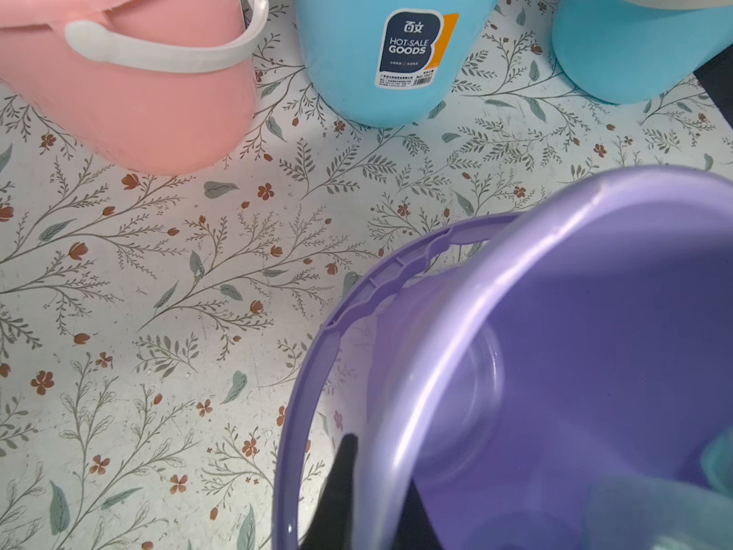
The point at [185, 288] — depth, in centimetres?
approximately 28.0 cm
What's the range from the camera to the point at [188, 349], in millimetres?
approximately 269 mm
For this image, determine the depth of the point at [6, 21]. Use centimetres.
approximately 13.0 cm
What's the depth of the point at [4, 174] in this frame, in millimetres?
approximately 284 mm
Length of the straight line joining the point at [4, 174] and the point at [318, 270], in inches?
approximately 11.8 in
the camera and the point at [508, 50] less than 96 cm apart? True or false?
true
